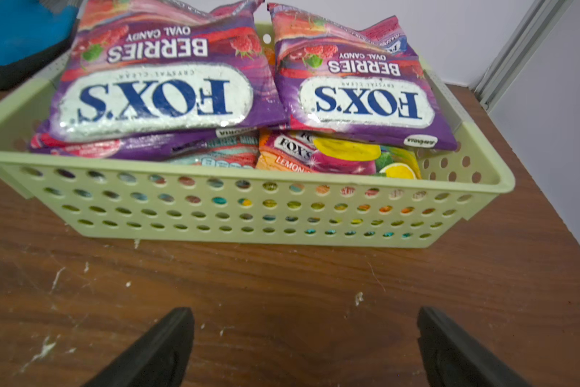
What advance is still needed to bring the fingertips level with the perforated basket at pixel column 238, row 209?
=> 0.071 m
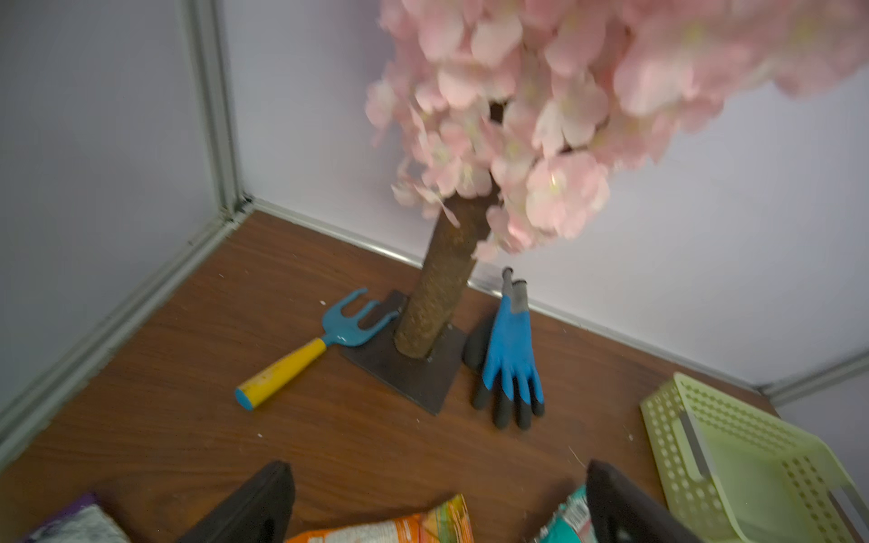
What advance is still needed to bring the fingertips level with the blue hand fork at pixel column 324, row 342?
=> 0.252 m
